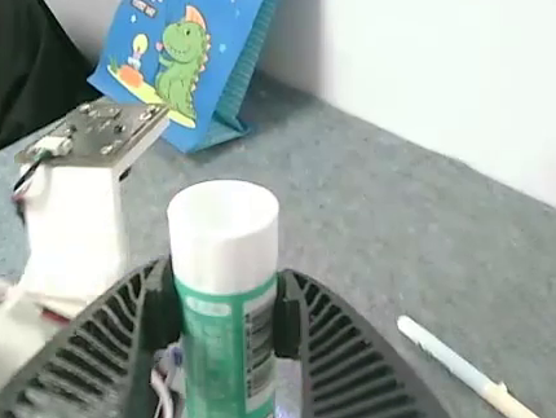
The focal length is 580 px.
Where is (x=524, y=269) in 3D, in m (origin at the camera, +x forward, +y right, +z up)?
(0.446, 0.184, -0.045)

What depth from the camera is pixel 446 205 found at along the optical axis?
0.503 meters

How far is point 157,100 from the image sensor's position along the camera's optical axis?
0.598 meters

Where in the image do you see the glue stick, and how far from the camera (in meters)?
(224,313), 0.115 meters

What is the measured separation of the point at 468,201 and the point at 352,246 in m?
0.112

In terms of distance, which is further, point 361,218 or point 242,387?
point 361,218

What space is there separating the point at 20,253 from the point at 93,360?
458 mm

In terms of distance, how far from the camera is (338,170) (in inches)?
21.60

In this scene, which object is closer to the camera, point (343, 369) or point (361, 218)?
point (343, 369)

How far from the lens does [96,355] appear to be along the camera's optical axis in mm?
94

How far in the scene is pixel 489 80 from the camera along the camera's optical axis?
472 millimetres

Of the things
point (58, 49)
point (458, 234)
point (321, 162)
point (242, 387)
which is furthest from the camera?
point (58, 49)

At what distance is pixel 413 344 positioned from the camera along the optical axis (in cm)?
40.9

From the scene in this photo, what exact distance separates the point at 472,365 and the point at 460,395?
0.024m

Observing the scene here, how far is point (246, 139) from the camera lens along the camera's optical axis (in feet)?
1.965

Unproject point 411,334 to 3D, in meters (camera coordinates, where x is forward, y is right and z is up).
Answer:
(0.413, 0.092, -0.086)

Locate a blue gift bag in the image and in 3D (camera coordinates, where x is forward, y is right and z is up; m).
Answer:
(207, 4), at (0.556, -0.069, 0.199)

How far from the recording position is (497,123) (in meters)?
0.488

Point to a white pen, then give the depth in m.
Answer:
(498, 396), 0.372 m

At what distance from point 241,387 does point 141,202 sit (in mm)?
435
